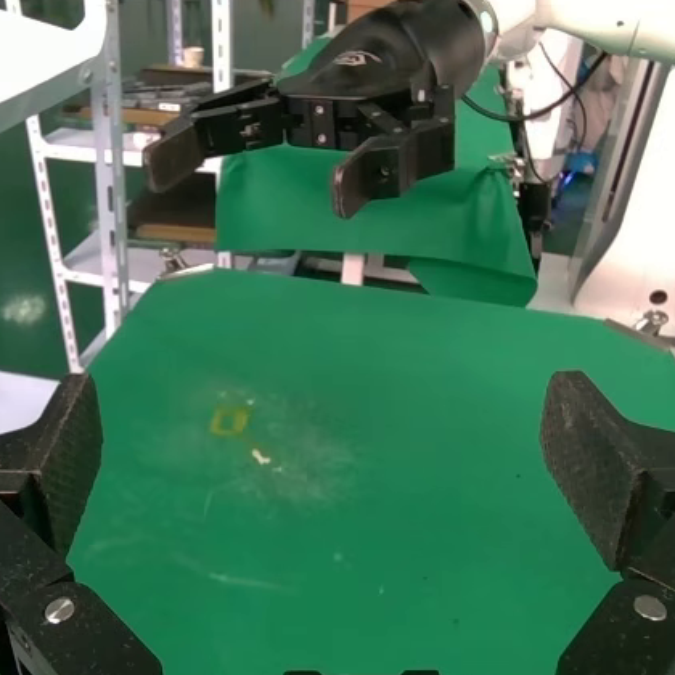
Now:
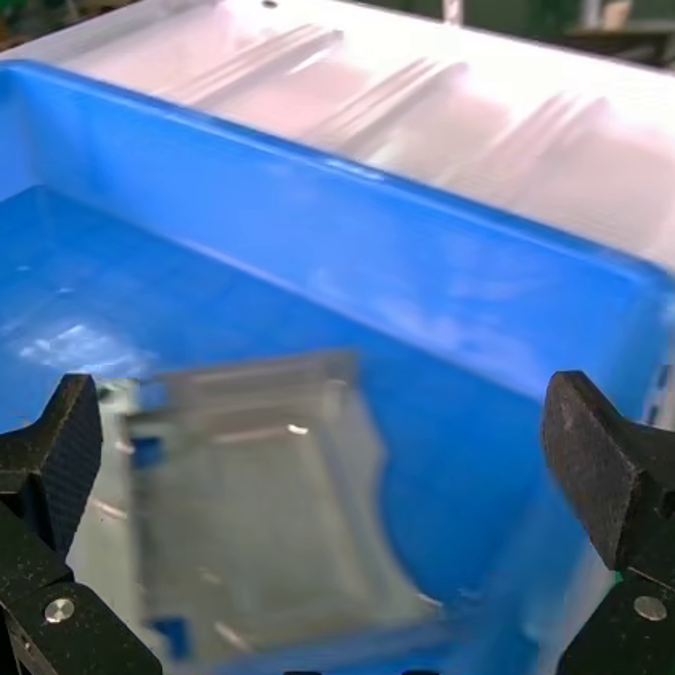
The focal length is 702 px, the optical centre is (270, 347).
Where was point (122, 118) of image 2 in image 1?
out of view
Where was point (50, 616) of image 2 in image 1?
on the gripper
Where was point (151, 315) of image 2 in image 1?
out of view
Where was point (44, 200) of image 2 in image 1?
out of view
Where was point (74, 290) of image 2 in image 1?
out of view
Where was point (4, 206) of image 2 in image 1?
out of view
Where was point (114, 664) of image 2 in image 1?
on the gripper
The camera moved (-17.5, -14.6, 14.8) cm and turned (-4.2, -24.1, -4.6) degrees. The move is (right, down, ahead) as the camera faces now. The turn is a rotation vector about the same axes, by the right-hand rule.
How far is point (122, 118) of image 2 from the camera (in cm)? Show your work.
In image 1: out of view, so can't triangulate
Depth by eye ~ 33.3 cm
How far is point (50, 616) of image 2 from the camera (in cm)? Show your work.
In image 1: it moves with the camera, so can't triangulate
Depth by eye ~ 8.5 cm
